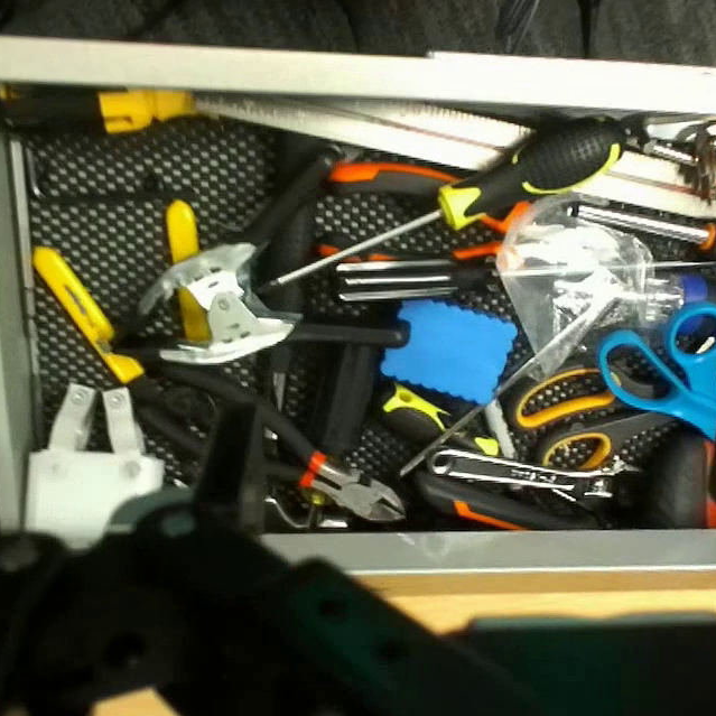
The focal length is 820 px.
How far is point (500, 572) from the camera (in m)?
0.412
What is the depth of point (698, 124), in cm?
43.2
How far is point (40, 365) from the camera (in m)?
0.438
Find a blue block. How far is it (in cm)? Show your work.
Location: (452, 360)
Opposite edges: (411, 336), (504, 367)
Span in the image = sqrt((504 - 411)**2 + (367 - 336)**2) = 98 px
Real span ~ 5.3 cm
Depth = focal length * real span / span in the image = 820 * 5.3 / 98 = 44.3 cm
